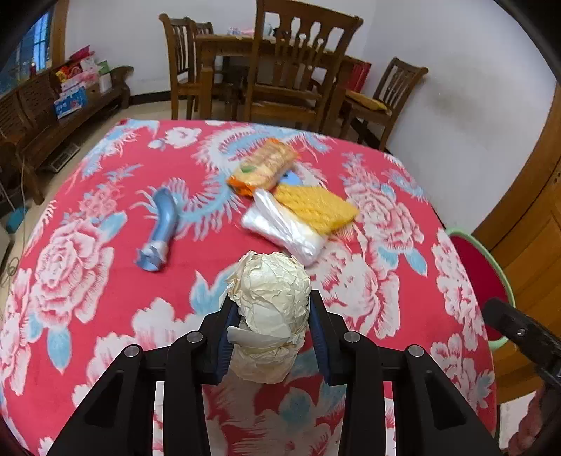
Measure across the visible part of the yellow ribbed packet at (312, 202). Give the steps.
Real size ≈ 6.6 cm
Opposite edges: (283, 183), (345, 225)
Size in pixels = √((345 − 283)² + (225 − 183)²) = 75 px
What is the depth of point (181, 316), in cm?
13.5
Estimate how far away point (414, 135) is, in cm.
121.5
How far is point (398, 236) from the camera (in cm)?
22.9
